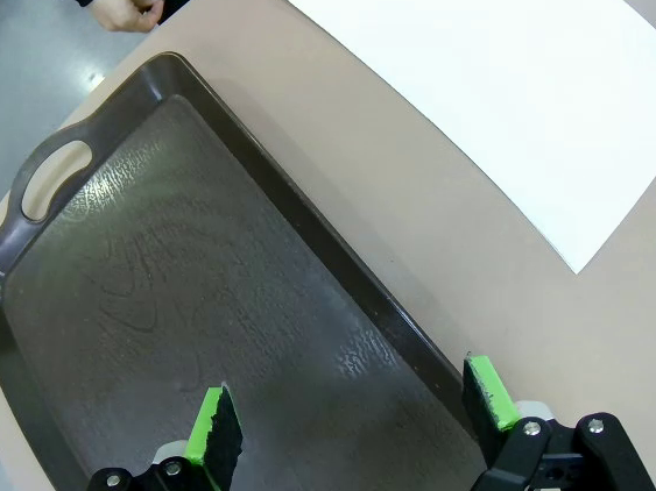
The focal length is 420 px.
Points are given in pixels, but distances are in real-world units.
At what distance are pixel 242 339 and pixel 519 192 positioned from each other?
0.653ft

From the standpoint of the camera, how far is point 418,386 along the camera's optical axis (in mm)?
238

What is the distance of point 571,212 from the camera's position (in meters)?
0.239

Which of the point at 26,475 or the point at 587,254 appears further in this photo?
the point at 26,475

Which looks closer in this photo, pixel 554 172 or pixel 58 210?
pixel 554 172

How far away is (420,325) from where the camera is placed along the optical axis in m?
0.249

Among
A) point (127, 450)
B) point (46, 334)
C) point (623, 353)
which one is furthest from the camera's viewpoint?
point (46, 334)

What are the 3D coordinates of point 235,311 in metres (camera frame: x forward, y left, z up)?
(0.263, 0.059, -0.042)

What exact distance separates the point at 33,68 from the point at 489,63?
2.050 metres

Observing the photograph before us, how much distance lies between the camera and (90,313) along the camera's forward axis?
0.283 metres

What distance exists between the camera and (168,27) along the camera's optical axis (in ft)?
0.998

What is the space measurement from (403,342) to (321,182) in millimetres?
113

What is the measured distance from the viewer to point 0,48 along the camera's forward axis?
156.8cm

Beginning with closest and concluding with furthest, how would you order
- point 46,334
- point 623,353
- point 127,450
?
point 623,353
point 127,450
point 46,334

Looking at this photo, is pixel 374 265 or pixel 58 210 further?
pixel 58 210

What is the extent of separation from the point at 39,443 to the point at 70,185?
0.216 meters

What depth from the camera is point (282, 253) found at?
0.260 metres

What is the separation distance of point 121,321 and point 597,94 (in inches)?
14.93

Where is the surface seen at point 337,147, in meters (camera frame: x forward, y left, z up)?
(0.268, -0.006, 0.064)

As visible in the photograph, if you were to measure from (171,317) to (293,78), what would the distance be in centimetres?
18.6

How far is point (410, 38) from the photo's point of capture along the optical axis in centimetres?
26.7

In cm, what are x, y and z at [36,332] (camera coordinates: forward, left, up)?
(29.3, 24.8, -7.5)

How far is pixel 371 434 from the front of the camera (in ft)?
0.790
